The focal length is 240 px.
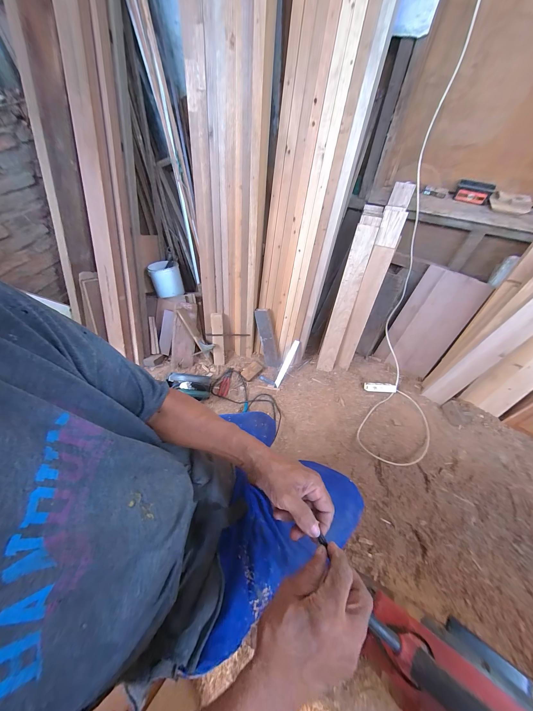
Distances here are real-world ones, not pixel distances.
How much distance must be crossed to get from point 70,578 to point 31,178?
1.540m

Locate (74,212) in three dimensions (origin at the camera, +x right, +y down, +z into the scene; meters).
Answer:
(-0.854, -0.636, 1.046)

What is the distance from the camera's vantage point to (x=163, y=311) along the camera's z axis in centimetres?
134.0

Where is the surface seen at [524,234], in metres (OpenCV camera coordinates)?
(1.111, -0.523, 1.017)

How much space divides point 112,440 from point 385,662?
46.8cm

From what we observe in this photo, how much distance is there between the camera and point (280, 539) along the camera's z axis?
400mm

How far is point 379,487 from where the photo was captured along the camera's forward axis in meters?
1.056

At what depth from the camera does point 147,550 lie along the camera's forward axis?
0.268m

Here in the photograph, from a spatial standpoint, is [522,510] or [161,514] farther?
[522,510]

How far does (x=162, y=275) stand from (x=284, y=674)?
4.787ft

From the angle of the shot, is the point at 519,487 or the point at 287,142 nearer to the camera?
the point at 287,142

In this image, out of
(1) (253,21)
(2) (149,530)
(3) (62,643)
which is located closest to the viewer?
(3) (62,643)

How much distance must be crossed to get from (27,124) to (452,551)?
7.783ft

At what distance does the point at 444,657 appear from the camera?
0.999ft

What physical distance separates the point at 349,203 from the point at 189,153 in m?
0.785

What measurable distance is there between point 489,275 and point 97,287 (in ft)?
6.490

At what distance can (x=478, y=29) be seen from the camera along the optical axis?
2.662 feet

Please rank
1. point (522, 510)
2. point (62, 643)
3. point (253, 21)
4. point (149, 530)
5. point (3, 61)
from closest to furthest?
point (62, 643), point (149, 530), point (253, 21), point (3, 61), point (522, 510)

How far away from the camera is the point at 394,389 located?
125.6 centimetres

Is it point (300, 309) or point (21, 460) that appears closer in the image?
point (21, 460)

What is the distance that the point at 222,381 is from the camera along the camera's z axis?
136.6cm

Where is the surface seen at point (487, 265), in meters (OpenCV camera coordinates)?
(1.102, -0.447, 1.174)

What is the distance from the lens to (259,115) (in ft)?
2.497
